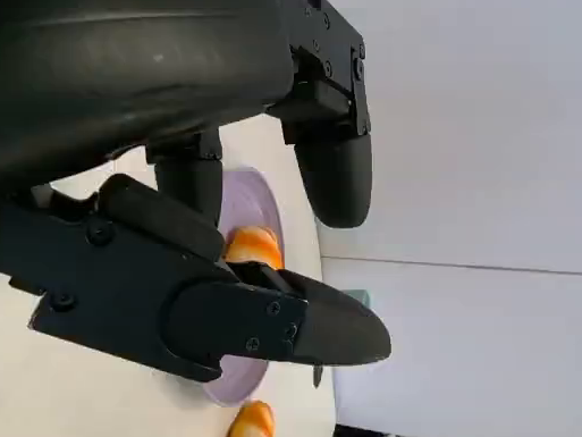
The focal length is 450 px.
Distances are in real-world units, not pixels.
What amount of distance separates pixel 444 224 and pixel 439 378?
30.0 cm

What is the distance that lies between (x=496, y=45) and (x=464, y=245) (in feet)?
0.927

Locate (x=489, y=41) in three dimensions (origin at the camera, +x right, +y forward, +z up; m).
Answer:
(0.246, 0.542, 0.221)

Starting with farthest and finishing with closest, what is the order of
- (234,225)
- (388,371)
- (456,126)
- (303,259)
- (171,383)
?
(388,371) > (303,259) > (456,126) > (234,225) > (171,383)

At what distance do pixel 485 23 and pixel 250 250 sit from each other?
40.7 cm

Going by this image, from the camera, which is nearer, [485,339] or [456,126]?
[456,126]

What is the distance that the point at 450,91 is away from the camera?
0.582 meters

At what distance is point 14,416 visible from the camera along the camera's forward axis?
211 mm

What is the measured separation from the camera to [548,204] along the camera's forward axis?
0.592 m

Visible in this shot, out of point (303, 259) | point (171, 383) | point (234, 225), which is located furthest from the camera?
point (303, 259)

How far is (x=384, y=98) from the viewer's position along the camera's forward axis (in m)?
0.620

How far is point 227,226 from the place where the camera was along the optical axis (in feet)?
1.343

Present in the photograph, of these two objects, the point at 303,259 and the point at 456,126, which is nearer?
the point at 456,126

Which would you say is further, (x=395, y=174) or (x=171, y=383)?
(x=395, y=174)

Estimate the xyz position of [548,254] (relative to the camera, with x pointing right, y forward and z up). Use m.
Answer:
(0.362, 0.619, -0.052)

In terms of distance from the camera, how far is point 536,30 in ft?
1.700

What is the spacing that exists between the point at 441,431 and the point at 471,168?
517mm

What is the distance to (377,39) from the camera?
593 mm

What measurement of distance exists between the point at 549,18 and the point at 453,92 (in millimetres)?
134

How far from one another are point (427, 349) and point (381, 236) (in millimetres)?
222

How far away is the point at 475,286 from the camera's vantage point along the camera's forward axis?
682 mm

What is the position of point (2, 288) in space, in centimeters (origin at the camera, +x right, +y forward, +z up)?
(-13.1, 20.5, -3.2)

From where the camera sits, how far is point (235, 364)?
1.399 ft
